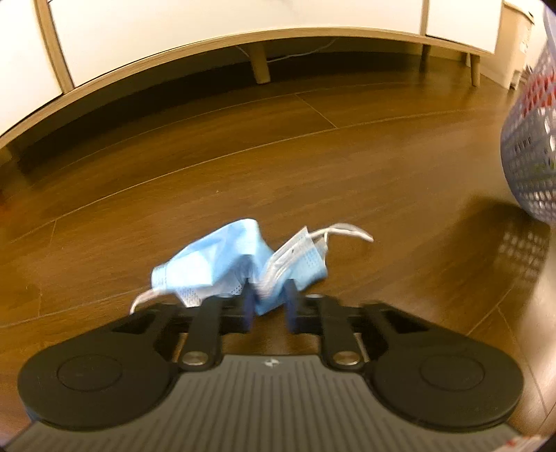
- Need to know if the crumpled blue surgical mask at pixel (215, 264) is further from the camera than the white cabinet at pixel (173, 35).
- no
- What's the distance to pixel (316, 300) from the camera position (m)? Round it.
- 0.10 m
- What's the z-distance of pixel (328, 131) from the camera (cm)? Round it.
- 33 cm
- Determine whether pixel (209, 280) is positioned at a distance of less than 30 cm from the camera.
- yes
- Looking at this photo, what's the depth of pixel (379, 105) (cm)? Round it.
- 39 cm
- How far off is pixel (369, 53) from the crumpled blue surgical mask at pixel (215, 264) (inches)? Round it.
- 33 in
